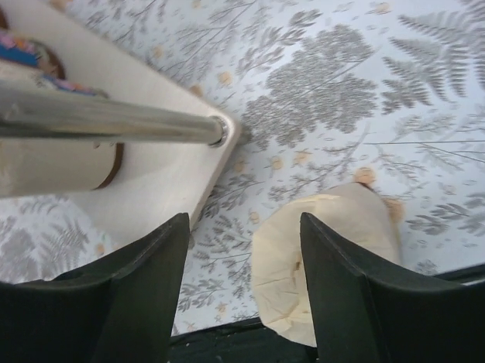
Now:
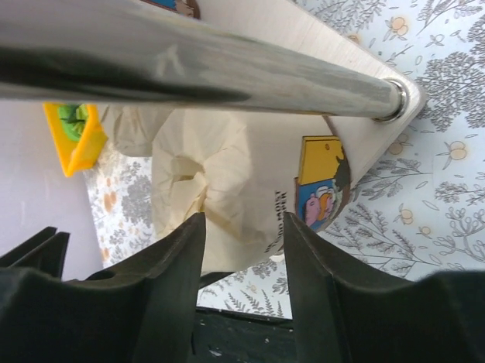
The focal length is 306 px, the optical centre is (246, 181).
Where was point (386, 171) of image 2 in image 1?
[235, 185]
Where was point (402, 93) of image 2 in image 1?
[223, 124]
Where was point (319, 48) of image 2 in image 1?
[164, 96]
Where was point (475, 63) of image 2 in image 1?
[273, 102]
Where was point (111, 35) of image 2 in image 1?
out of view
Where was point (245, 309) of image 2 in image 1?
hidden
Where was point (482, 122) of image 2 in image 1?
[285, 141]
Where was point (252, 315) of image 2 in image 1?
hidden
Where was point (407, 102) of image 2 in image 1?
[228, 131]
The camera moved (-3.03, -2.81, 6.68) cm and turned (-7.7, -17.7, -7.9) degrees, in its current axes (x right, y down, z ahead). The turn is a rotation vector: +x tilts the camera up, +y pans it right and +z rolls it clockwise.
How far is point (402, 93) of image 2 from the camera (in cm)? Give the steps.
Match in image 1: (223, 124)
Lens distortion: small
Without the rotation = (223, 124) rotated by (7.7, 17.7, 7.9) degrees = (331, 81)
Parallax in x = 331 − 402 = -71 px
Pixels from centre = 331 − 246 = 85 px
Depth = (focal length × move right − pixels from centre × move ahead) ÷ parallax = (306 × (-3.03) − 85 × 6.68) ÷ (-71) = (-927.18 − 567.8) ÷ (-71) = -1494.98 ÷ (-71) = 21.1 cm
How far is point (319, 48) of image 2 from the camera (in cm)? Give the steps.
Match in image 1: (164, 96)
Lens distortion: small
Without the rotation = (164, 96) rotated by (7.7, 17.7, 7.9) degrees = (274, 48)
Parallax in x = 274 − 319 = -45 px
Pixels from centre = 274 − 246 = 28 px
Depth = (focal length × move right − pixels from centre × move ahead) ÷ parallax = (306 × (-3.03) − 28 × 6.68) ÷ (-45) = (-927.18 − 187.04) ÷ (-45) = -1114.22 ÷ (-45) = 24.8 cm
